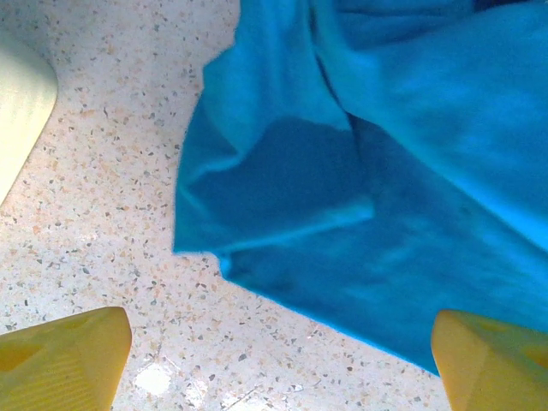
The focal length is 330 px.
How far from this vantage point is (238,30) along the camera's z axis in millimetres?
174

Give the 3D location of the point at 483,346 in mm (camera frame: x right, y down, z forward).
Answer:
(45, 30, 71)

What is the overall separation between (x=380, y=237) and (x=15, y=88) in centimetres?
19.2

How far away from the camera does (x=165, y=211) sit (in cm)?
17.6

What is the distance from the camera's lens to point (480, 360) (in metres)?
0.072

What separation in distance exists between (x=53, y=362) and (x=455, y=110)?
0.178 meters

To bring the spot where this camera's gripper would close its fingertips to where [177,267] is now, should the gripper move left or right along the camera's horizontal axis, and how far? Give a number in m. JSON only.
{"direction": "left", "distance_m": 0.051}

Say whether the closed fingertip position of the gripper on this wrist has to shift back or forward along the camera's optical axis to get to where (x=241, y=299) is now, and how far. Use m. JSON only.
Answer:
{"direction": "forward", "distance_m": 0.077}

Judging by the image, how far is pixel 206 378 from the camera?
0.554 feet

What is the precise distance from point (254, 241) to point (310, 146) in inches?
2.21

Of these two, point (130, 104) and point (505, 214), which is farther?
point (130, 104)

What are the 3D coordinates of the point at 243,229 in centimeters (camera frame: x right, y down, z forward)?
(-1.5, 1.3, 16.9)

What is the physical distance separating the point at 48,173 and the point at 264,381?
0.525 ft

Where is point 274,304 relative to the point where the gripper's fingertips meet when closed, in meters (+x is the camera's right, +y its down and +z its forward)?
(-0.001, 0.016, 0.076)

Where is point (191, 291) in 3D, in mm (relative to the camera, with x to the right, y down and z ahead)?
(-43, 45, 172)

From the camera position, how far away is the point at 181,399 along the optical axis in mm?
169

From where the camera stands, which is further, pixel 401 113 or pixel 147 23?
pixel 147 23

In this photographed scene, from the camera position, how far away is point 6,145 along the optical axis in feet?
0.549

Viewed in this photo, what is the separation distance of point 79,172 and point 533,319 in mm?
243

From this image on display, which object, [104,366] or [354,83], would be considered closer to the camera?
[104,366]

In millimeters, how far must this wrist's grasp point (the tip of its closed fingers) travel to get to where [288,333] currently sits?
81

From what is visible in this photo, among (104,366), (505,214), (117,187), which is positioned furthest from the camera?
(117,187)

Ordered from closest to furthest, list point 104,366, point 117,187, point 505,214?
point 104,366 < point 505,214 < point 117,187

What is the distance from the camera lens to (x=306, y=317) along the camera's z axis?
0.547 ft

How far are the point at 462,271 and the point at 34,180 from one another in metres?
0.229

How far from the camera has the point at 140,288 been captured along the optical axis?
0.174 metres

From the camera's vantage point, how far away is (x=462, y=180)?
6.20 inches
